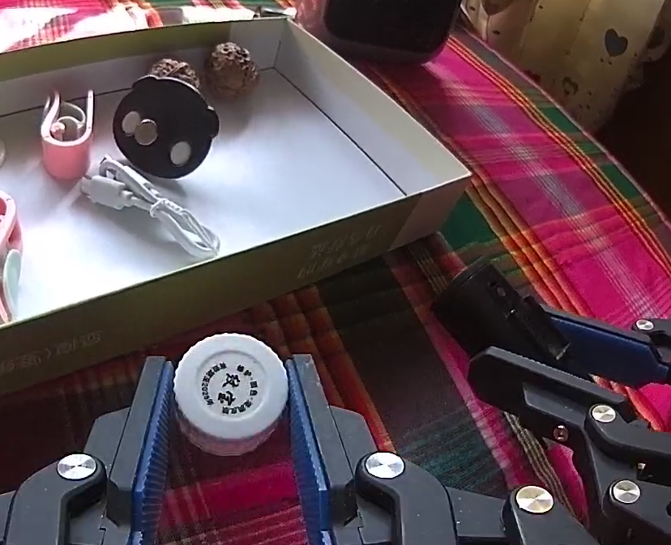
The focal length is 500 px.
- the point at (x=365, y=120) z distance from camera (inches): 9.6
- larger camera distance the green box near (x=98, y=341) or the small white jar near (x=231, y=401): green box
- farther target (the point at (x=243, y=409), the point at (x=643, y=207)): point at (x=643, y=207)
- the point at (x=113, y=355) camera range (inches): 5.5
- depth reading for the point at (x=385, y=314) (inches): 7.6
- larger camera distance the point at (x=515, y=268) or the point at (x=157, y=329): point at (x=515, y=268)
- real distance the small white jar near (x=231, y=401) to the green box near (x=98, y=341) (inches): 1.9
